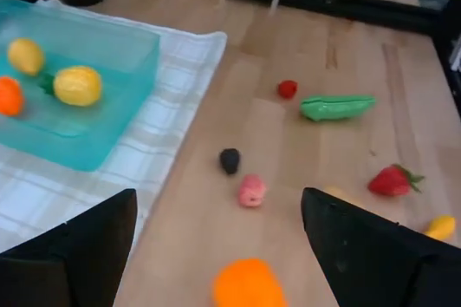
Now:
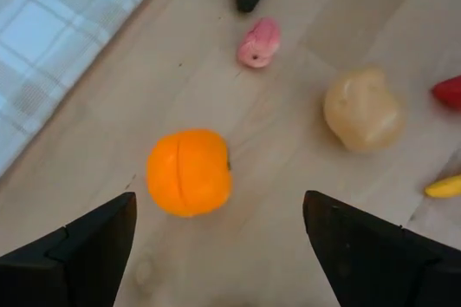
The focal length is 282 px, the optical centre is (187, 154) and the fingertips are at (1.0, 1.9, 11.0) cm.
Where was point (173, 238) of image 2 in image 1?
out of view
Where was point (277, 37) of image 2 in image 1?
[262, 183]
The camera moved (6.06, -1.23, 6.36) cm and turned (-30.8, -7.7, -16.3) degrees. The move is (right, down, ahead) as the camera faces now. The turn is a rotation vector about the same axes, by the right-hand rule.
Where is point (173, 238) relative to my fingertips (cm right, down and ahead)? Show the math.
In image 1: out of view, so can't triangulate
Depth: about 19.3 cm
Right of the camera = (x - centre x) * depth / focal length = (173 - 187) * 19.3 / 282 = -1.0 cm
Down from the camera = (y - centre y) * depth / focal length = (238 - 154) * 19.3 / 282 = 5.7 cm
Offset = (right, down, depth) - fingertips = (-1.0, 5.7, 19.3) - (1.0, 1.9, 11.0) = (-2.0, 3.8, 8.3) cm
Between the fingers? no
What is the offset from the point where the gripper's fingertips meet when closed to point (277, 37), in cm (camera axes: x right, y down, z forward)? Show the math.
In image 1: (262, 183)
Lens distortion: small
With the camera's turn undone = (262, 183) rotated by (30.8, 7.7, 16.3) degrees = (323, 53)
Disparity in x = 323 - 277 = 46 px
Pixels from centre = 323 - 187 = 136 px
Depth = (focal length * move right - pixels from centre * move ahead) / disparity = (282 * 6.06 - 136 * 6.36) / 46 = (1708.92 - 864.96) / 46 = 843.96 / 46 = 18.3 cm
Right of the camera = (x - centre x) * depth / focal length = (277 - 187) * 18.3 / 282 = 5.8 cm
Down from the camera = (y - centre y) * depth / focal length = (37 - 154) * 18.3 / 282 = -7.6 cm
Offset = (right, down, depth) - fingertips = (5.8, -7.6, 18.3) - (1.0, 1.9, 11.0) = (4.8, -9.5, 7.3) cm
Between the fingers? no
